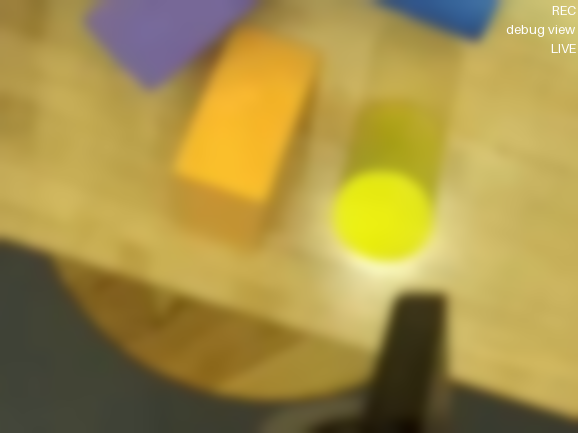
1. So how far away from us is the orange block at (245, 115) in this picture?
443 millimeters
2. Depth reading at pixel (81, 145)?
498 millimeters
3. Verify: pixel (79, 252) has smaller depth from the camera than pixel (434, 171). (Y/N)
N
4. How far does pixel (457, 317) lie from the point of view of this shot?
498 millimeters
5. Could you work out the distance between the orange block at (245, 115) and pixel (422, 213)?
88 millimeters
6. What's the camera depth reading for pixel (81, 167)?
503 millimeters
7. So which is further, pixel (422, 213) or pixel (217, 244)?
pixel (217, 244)
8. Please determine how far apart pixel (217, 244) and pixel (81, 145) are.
70 millimeters
